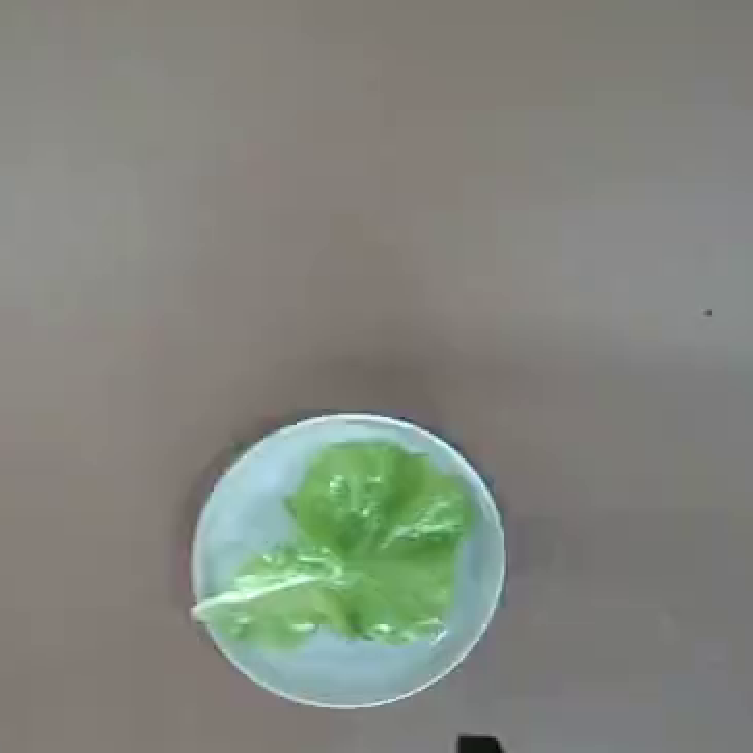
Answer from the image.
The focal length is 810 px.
Is the dish @ 347,689 within a radius of 20 cm around the gripper fingertips? Write 1 for yes and 0 for no.
Answer: 0
What's the depth to the lettuce @ 357,544? I need it in centimetres.
Answer: 48.4
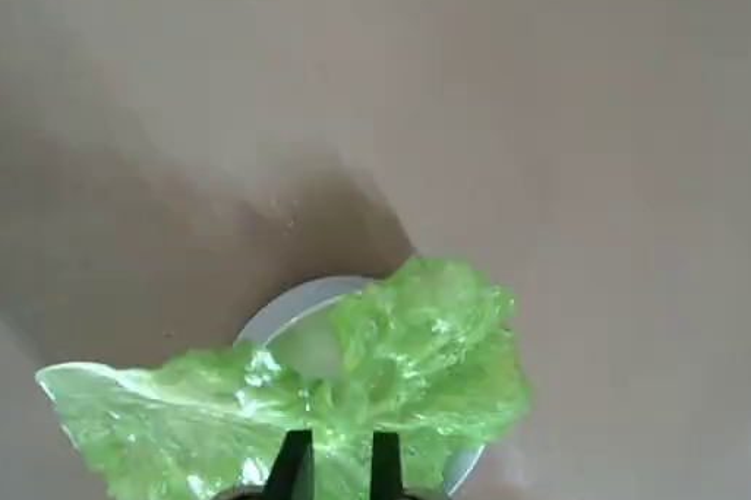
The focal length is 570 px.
Is the lettuce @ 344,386 within a radius of 5 cm around the gripper fingertips? Write 1 for yes and 0 for no.
Answer: 1
